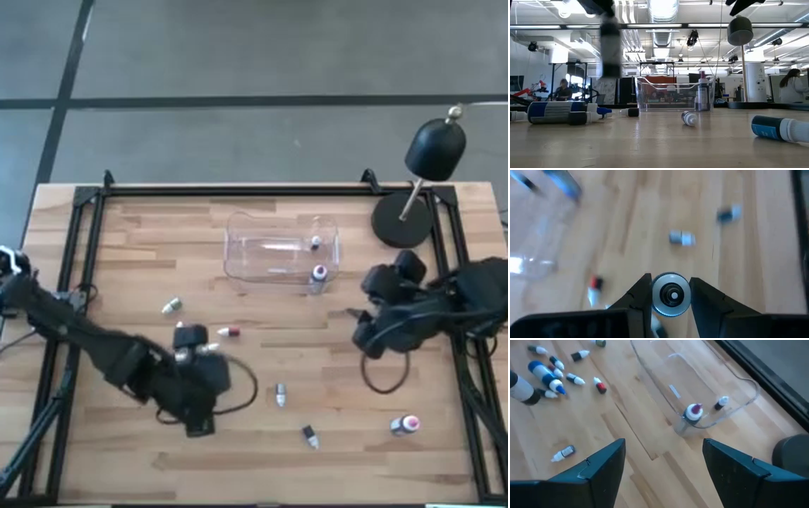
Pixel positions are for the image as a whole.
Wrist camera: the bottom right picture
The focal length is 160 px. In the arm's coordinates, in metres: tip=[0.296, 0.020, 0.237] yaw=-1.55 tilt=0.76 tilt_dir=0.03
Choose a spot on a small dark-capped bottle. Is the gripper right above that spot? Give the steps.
Small dark-capped bottle: pixel (721, 403)
Where the gripper would land: (658, 475)
Error right in the image ≈ 0.148 m
Error up in the image ≈ 0.157 m
Image right, in the arm's axes = (cos(yaw), sin(yaw)) = (cos(-1.55), sin(-1.55)) = (0.021, -1.000)
Image up, in the arm's axes = (-sin(yaw), cos(yaw)) = (1.000, 0.021)
Move = error right * image right + error up * image up = 0.148 * (0.021, -1.000) + 0.157 * (1.000, 0.021) = (0.160, -0.145) m
Target = tip + move = (0.296, 0.020) + (0.160, -0.145) = (0.456, -0.125) m
Length of the move = sqrt(0.160^2 + (-0.145)^2) = 0.216 m
Lined up (within 0.02 m)? 0.216 >= 0.02, so no
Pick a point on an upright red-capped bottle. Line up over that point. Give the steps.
Upright red-capped bottle: pixel (693, 412)
Where the gripper would land: (658, 475)
Error right in the image ≈ 0.061 m
Error up in the image ≈ 0.098 m
Image right, in the arm's axes = (cos(yaw), sin(yaw)) = (cos(-1.55), sin(-1.55)) = (0.021, -1.000)
Image up, in the arm's axes = (-sin(yaw), cos(yaw)) = (1.000, 0.021)
Move = error right * image right + error up * image up = 0.061 * (0.021, -1.000) + 0.098 * (1.000, 0.021) = (0.099, -0.059) m
Target = tip + move = (0.296, 0.020) + (0.099, -0.059) = (0.395, -0.039) m
Length of the move = sqrt(0.099^2 + (-0.059)^2) = 0.115 m
Lined up to begin with (within 0.02 m)? 0.115 >= 0.02, so no
